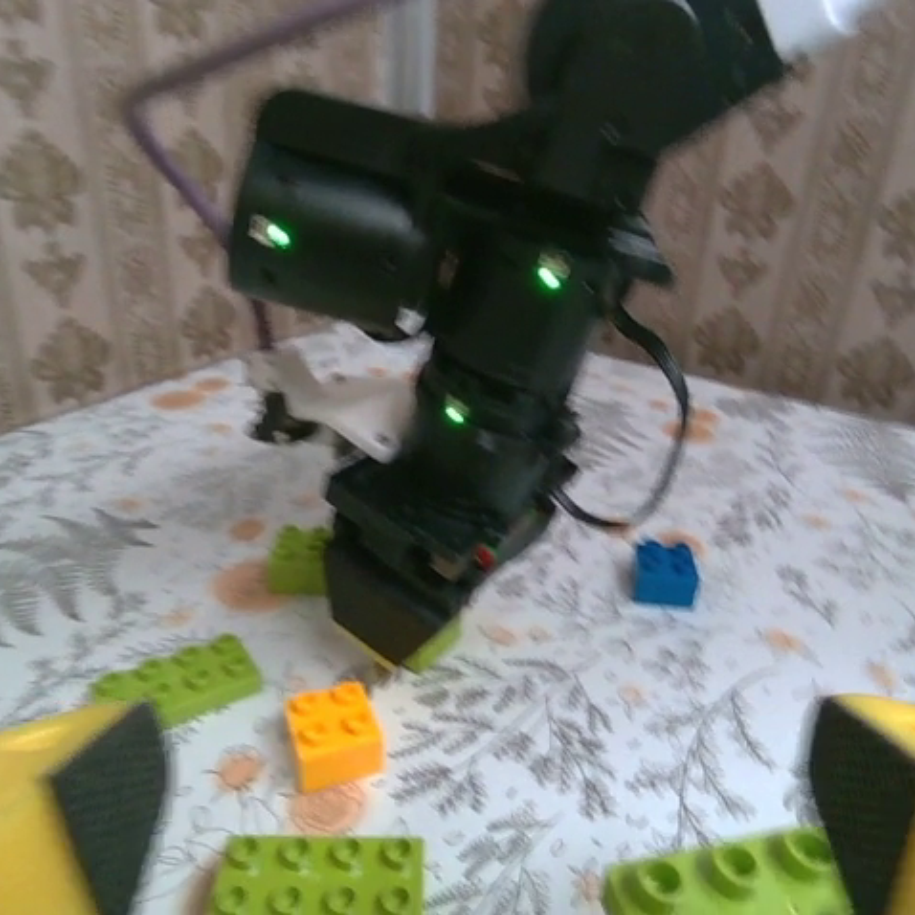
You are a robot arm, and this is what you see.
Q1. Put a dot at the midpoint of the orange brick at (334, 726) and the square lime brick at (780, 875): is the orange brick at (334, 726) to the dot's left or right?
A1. left

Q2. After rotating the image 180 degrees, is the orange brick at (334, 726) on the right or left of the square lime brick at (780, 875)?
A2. right

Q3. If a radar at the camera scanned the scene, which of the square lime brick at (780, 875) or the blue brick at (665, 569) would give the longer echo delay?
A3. the blue brick

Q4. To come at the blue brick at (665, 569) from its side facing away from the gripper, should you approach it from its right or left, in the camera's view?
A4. right

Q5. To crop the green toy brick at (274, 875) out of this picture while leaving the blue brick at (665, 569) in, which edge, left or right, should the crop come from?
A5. left

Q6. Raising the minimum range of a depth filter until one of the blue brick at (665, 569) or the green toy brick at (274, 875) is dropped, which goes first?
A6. the green toy brick

